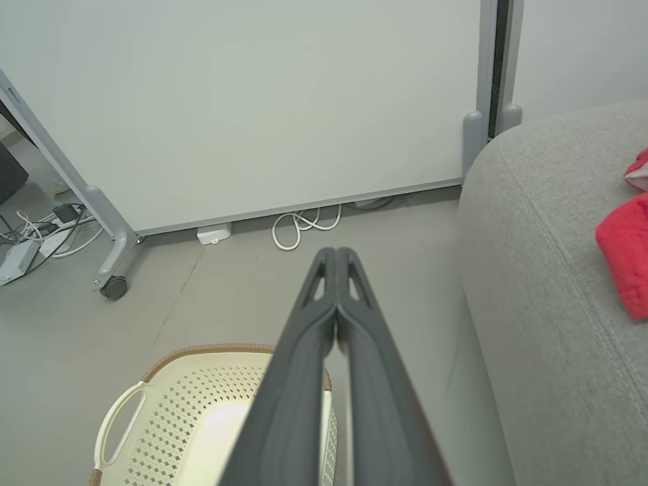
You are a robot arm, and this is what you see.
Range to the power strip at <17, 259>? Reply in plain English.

It's 1.14 meters away.

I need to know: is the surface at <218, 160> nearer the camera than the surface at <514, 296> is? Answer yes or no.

No

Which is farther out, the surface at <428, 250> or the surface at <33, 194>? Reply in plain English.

Farther: the surface at <33, 194>

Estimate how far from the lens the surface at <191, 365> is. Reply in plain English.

0.53 meters.

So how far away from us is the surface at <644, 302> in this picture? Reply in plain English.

Somewhere near 0.19 meters.

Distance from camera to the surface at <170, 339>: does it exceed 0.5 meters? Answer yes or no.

Yes

